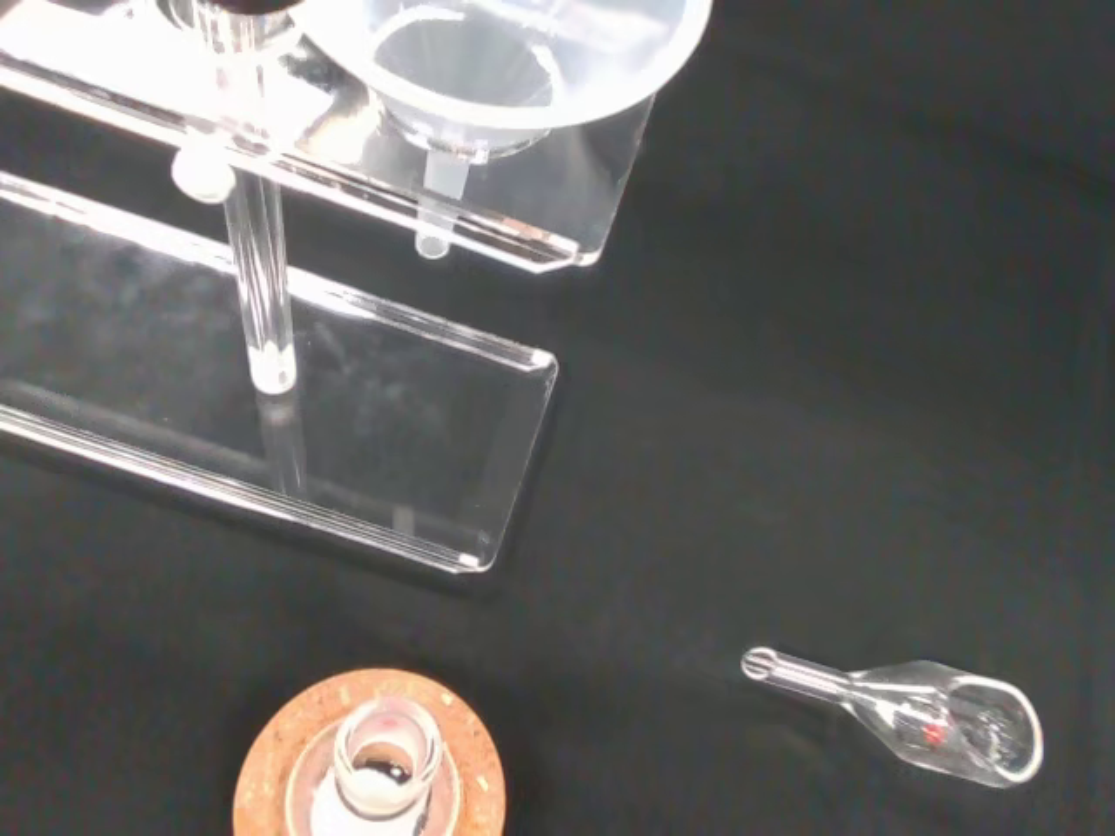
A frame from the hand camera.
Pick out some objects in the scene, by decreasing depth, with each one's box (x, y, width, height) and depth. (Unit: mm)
1. clear acrylic rack: [0, 0, 711, 573], 382 mm
2. clear glass volumetric flask: [742, 648, 302, 141], 371 mm
3. clear glass volumetric flask: [284, 697, 178, 139], 272 mm
4. glass tube: [192, 0, 104, 395], 228 mm

